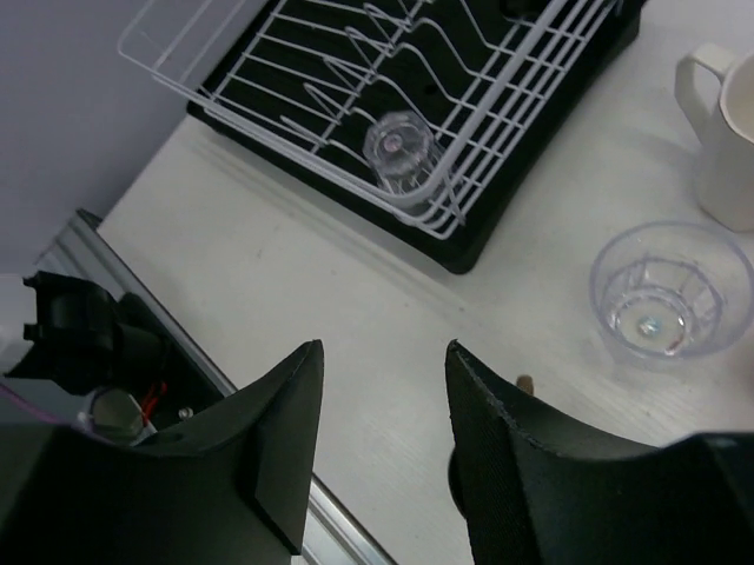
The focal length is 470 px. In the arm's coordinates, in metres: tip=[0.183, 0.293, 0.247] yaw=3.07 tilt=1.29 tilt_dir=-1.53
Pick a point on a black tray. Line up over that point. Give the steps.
Black tray: at (460, 252)
Where the gripper would land: (499, 421)
Error right in the picture ~ -0.012 m
Error up in the picture ~ 0.121 m
Picture right, in the arm's axes = (cos(yaw), sin(yaw)) = (cos(3.07), sin(3.07)) = (-0.997, 0.072)
Picture up, in the arm's axes = (-sin(yaw), cos(yaw)) = (-0.072, -0.997)
Move = error right * picture right + error up * picture up = -0.012 * (-0.997, 0.072) + 0.121 * (-0.072, -0.997) = (0.003, -0.122) m
Target = tip + move = (0.183, 0.293) + (0.003, -0.122) = (0.186, 0.171) m
Distance to move = sqrt(0.003**2 + (-0.122)**2) = 0.122 m
Lined up before the move (within 0.02 m)? 0.122 >= 0.02, so no
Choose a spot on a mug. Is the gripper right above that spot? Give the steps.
Mug: at (723, 130)
Where the gripper would land: (499, 421)
Error right in the picture ~ 0.156 m
Error up in the picture ~ 0.143 m
Picture right, in the arm's axes = (cos(yaw), sin(yaw)) = (cos(3.07), sin(3.07)) = (-0.997, 0.072)
Picture up, in the arm's axes = (-sin(yaw), cos(yaw)) = (-0.072, -0.997)
Move = error right * picture right + error up * picture up = 0.156 * (-0.997, 0.072) + 0.143 * (-0.072, -0.997) = (-0.166, -0.131) m
Target = tip + move = (0.183, 0.293) + (-0.166, -0.131) = (0.017, 0.162) m
Distance to move = sqrt((-0.166)**2 + (-0.131)**2) = 0.211 m
Lined up (within 0.02 m)? 0.211 >= 0.02, so no
